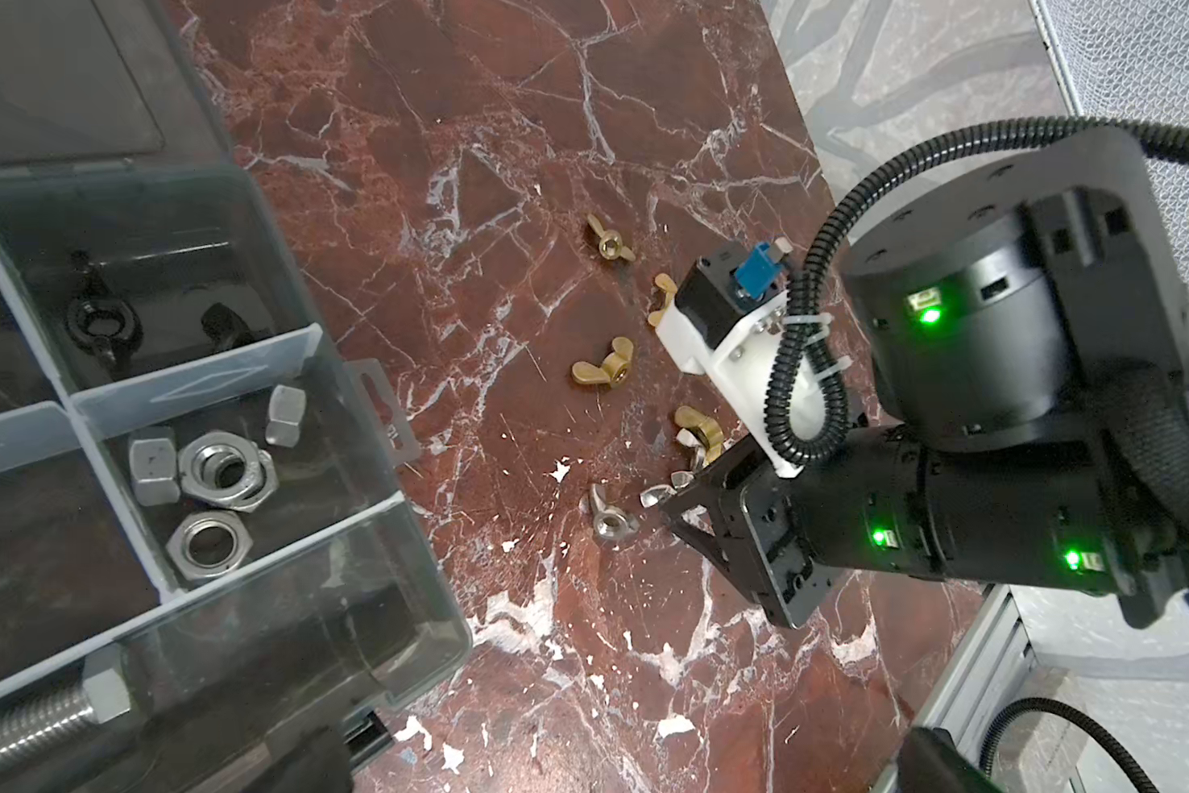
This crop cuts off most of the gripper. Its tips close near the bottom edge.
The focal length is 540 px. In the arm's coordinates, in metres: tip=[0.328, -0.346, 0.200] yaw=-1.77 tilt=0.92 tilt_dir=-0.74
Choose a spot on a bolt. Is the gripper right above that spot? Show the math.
Bolt: at (9, 738)
Going straight down, the gripper lands at: (414, 690)
Error right in the image ≈ -0.110 m
Error up in the image ≈ -0.009 m
Image right, in the arm's axes = (cos(yaw), sin(yaw)) = (cos(-1.77), sin(-1.77)) = (-0.198, -0.980)
Image up, in the arm's axes = (-sin(yaw), cos(yaw)) = (0.980, -0.198)
Move = error right × image right + error up × image up = -0.110 × (-0.198, -0.980) + (-0.009) × (0.980, -0.198) = (0.013, 0.110) m
Target = tip + move = (0.328, -0.346) + (0.013, 0.110) = (0.341, -0.236) m
Distance to move = √(0.013² + 0.110²) = 0.111 m
Lined up (within 0.02 m)? 0.111 ≥ 0.02, so no
